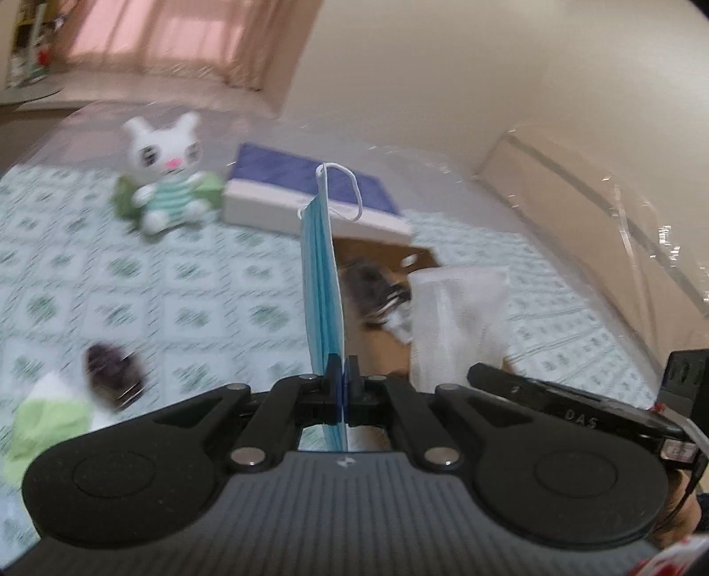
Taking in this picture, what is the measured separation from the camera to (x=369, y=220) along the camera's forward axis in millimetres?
595

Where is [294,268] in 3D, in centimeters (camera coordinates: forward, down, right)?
(50.9, -2.0, -8.0)

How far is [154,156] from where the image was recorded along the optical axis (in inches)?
15.27

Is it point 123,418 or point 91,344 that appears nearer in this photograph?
point 123,418

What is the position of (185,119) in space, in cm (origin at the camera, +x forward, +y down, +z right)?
(43.5, -25.6, -25.4)

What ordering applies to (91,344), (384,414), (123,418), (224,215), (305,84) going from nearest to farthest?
1. (384,414)
2. (123,418)
3. (91,344)
4. (224,215)
5. (305,84)

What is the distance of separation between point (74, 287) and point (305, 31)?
4.213 feet

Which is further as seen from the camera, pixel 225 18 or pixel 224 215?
pixel 225 18

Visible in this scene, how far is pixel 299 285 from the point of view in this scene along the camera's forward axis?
0.483 m

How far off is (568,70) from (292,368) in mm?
2052

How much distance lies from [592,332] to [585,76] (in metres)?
1.450

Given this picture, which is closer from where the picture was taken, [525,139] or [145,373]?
[145,373]

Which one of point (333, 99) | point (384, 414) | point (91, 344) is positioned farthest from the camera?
point (333, 99)

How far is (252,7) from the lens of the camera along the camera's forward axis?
4.299 ft

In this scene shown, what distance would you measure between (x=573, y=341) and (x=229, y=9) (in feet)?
7.142

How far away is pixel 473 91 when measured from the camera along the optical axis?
140.5cm

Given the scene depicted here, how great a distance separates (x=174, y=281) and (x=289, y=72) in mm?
1172

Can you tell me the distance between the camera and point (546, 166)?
143.5 cm

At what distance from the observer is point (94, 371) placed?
0.732 ft

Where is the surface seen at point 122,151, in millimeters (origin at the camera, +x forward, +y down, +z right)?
(578, -293, -506)

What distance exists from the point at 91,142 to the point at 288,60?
979 millimetres

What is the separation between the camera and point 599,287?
115.4 cm

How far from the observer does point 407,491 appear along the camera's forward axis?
0.161ft
